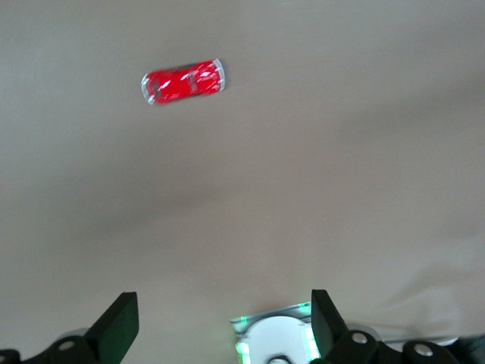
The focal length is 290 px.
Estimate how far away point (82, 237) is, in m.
0.54
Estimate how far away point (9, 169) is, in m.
0.48
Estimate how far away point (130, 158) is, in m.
0.48
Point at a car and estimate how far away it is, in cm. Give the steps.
Location: (164, 86)
Endpoints: (142, 90), (223, 74)
Apparent size = √((223 − 142)² + (90 − 74)²) = 83 px
Actual size ≈ 12.5 cm
Distance from the camera = focal length × actual size ÷ apparent size = 290 × 12.5 ÷ 83 = 43.7 cm
